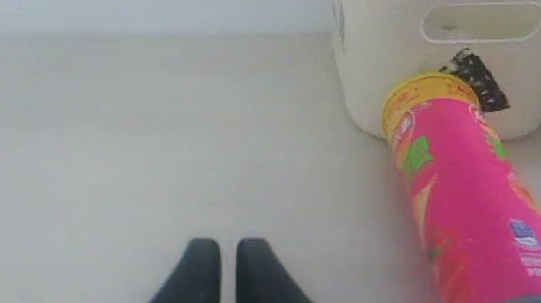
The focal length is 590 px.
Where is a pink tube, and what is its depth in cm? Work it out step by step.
Position in the image: (475, 230)
Edges: (432, 265), (535, 205)
Span in pixels = √((535 − 432)² + (265 − 205)²) = 119 px
Physical span ≈ 6.1 cm
Distance = focal length × physical span ÷ span in pixels = 590 × 6.1 ÷ 119 = 30.2 cm
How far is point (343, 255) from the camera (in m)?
0.375
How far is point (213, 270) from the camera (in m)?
0.099
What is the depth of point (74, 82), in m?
0.595
